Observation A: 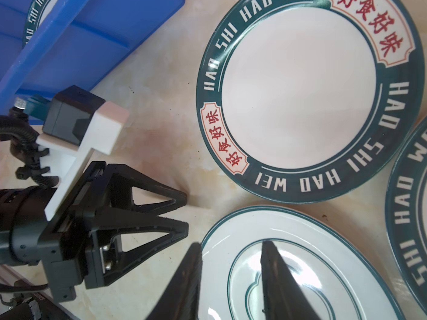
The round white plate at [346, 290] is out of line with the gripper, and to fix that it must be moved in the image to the left.
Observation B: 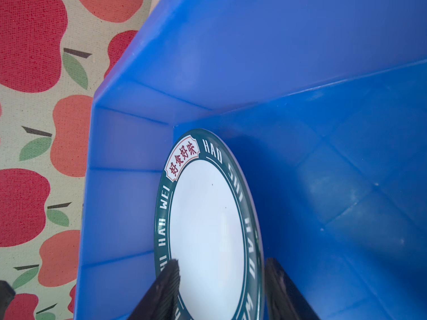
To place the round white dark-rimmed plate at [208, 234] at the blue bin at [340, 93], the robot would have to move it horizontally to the right in the image.
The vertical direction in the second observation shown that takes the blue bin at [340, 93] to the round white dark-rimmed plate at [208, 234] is down.
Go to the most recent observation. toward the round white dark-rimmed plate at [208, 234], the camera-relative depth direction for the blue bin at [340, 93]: farther
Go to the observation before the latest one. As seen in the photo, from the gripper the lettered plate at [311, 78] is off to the right.
